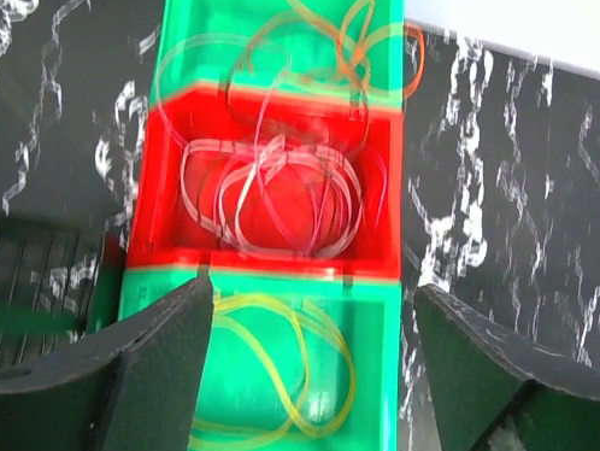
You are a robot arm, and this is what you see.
Estimate the true distance between the spot at x=236, y=201 and the red bin near x=176, y=197. Reply in plain English. I'd say 4.6 cm.
Which sits further from the lens, the spot at x=550, y=195 or the red bin near x=176, y=197? Reply in plain English. Looks like the spot at x=550, y=195.
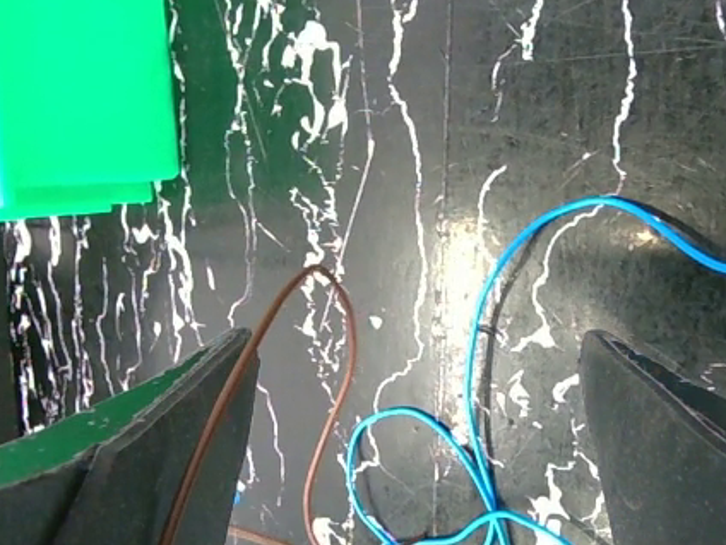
Estimate the true distance between the spot at x=620, y=83 and the spot at x=476, y=285. Reply in plain English. I'd say 7.2 cm.
Which sits further from the lens, the spot at x=526, y=264 or the spot at x=620, y=83? Reply in plain English. Looks like the spot at x=526, y=264.
